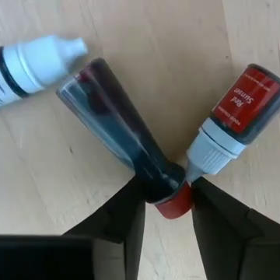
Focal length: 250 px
Input: Tell me how to nudge the arm so it's aiming right at the red-label bottle located at [243, 113]. No need to be exact.
Output: Right 2 centimeters and up 4 centimeters.
Input: Align with the dark bottle located at [117, 127]: left or right?
Output: Left.
Input: In the camera on the hand, the purple-label bottle located at [5, 74] is how much up or down from the gripper center line? No need to be exact.
Output: Up 5 centimeters.
Input: Does the purple-label bottle located at [5, 74] sit on the left-hand side of the gripper in this picture?
Output: Yes.
Input: Determine the vertical component, in the gripper camera image, of the dark bottle located at [117, 127]'s offset from the gripper's pointing line. No need to be exact.
Output: Up 3 centimeters.
